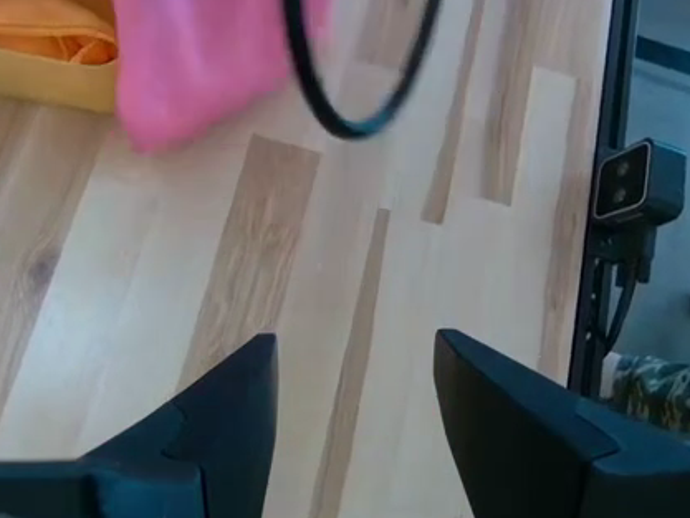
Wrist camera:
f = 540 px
Prompt: Which is closest to the camera between the spot at column 575, row 219 and the spot at column 313, row 402?
Response: spot at column 313, row 402

Prompt: From this vantage point, how far off is the orange cloth near column 19, row 33, in meters? Just the number.
Response: 0.267

Prompt: What is the depth value of the spot at column 670, row 47, in meters? Just the number.
Response: 1.466

Prompt: The orange cloth near column 19, row 33 is how far from the spot at column 255, row 126, in meters? Just the number.
Response: 0.140

